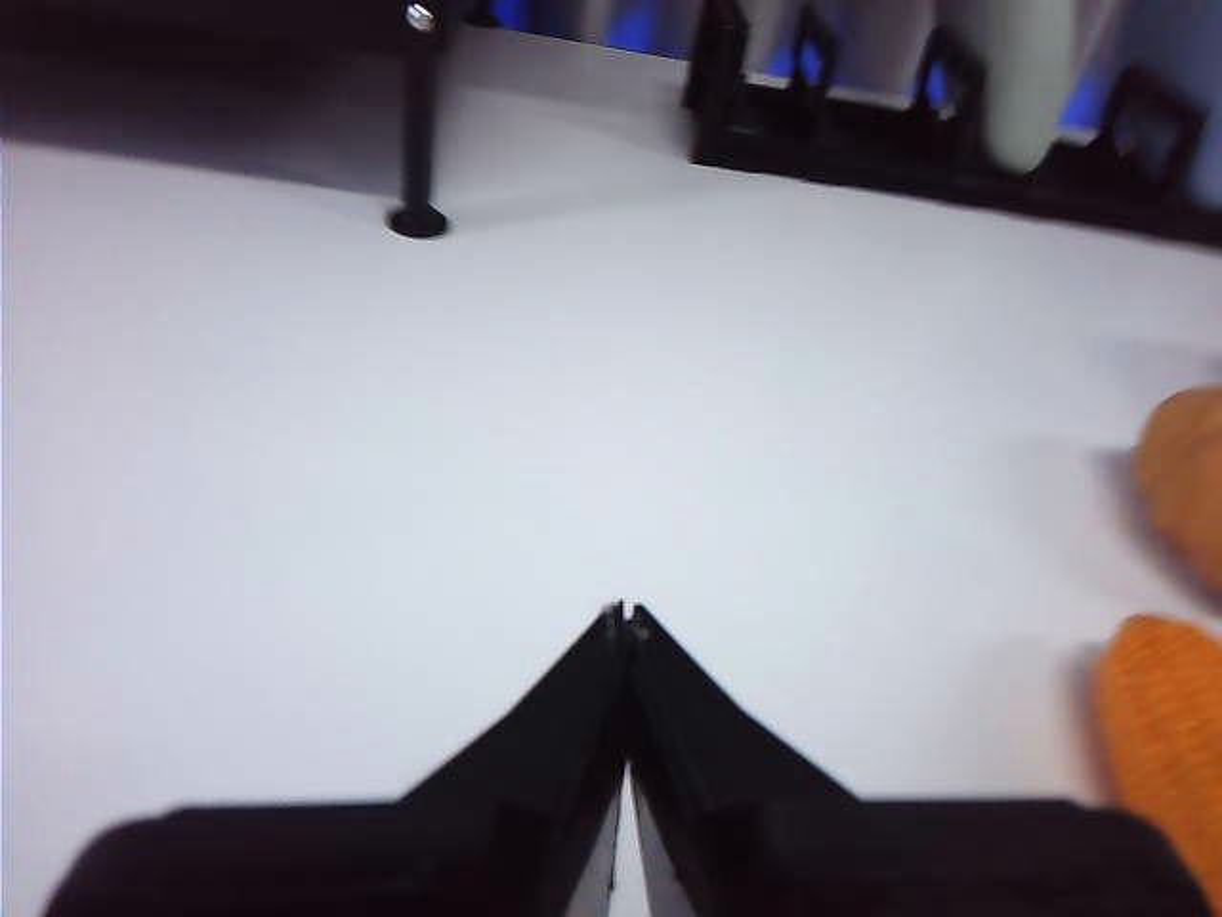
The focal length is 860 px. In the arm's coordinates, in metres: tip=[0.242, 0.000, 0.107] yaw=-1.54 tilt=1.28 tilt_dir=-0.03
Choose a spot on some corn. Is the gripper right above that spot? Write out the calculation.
Corn: pixel (1169, 747)
Going straight down, the gripper lands: below the picture
Gap right in the picture ≈ 0.145 m
Gap up in the picture ≈ 0.037 m
Picture right, in the arm's axes = (cos(yaw), sin(yaw)) = (cos(-1.54), sin(-1.54)) = (0.031, -1.000)
Picture up, in the arm's axes = (-sin(yaw), cos(yaw)) = (1.000, 0.031)
Move = gap right × picture right + gap up × picture up = 0.145 × (0.031, -1.000) + 0.037 × (1.000, 0.031) = (0.041, -0.144) m
New position = tip + move = (0.242, 0.000) + (0.041, -0.144) = (0.283, -0.144) m
Distance to move = √(0.041² + (-0.144)²) = 0.150 m
Lined up (within 0.02 m)? 0.150 ≥ 0.02, so no
